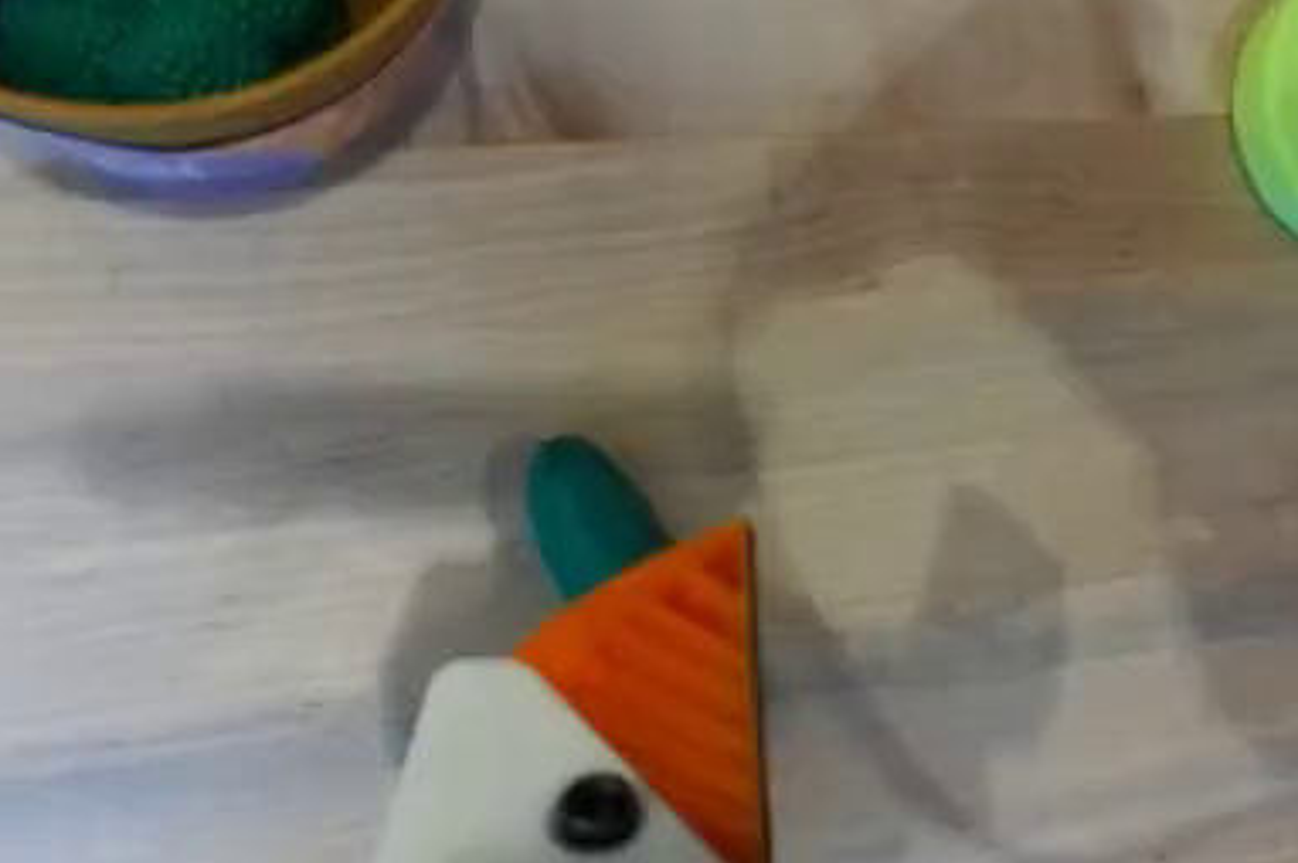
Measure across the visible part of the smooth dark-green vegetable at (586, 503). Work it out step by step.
Real span: about 2.8 cm
Edge pixels: (530, 537), (629, 478)
Apparent span = sqrt((629 - 530)^2 + (537 - 478)^2) = 115 px
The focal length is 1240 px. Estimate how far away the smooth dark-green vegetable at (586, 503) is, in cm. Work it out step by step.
Distance from the camera = focal length * real span / apparent span = 1240 * 2.8 / 115 = 30.2 cm
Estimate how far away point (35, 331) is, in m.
0.291
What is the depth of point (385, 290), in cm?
31.3
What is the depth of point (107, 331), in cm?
29.5
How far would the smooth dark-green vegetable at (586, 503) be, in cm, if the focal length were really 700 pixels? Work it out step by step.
Distance from the camera = focal length * real span / apparent span = 700 * 2.8 / 115 = 17.0 cm
